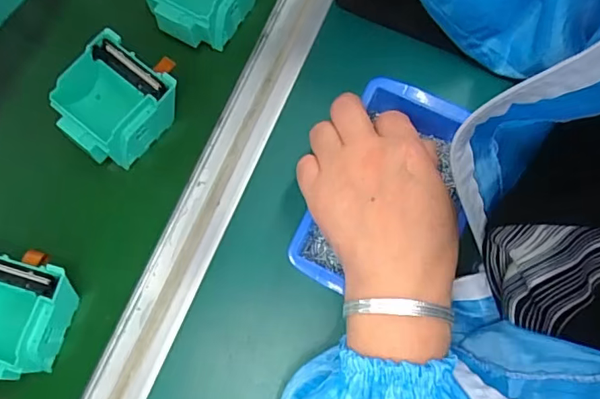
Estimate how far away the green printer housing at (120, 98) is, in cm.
38.4
